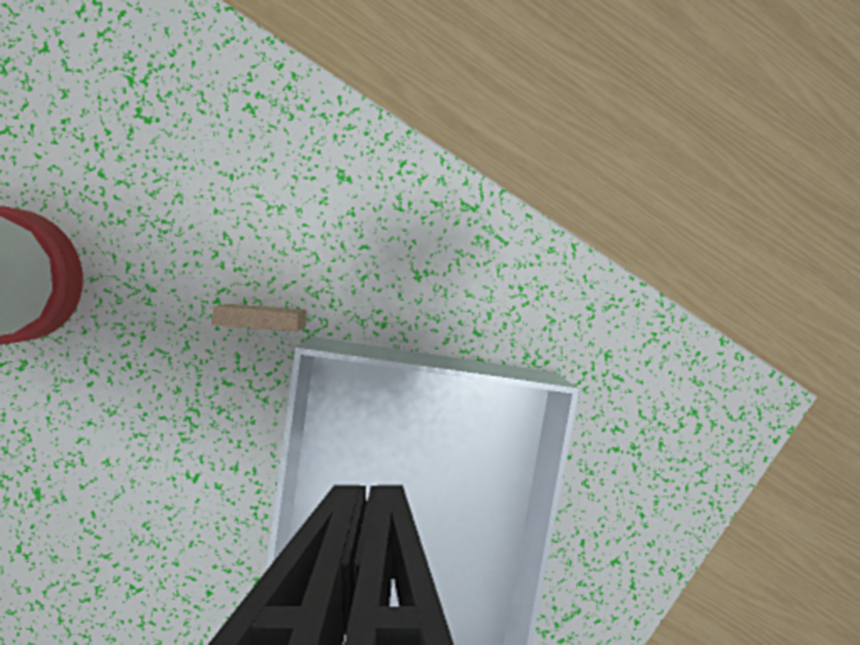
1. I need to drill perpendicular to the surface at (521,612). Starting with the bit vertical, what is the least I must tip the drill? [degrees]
90 degrees
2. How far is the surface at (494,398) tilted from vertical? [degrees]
90 degrees
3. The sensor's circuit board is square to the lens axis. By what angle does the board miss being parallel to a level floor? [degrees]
6 degrees
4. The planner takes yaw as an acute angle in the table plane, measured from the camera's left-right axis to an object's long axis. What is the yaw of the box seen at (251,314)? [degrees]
4 degrees
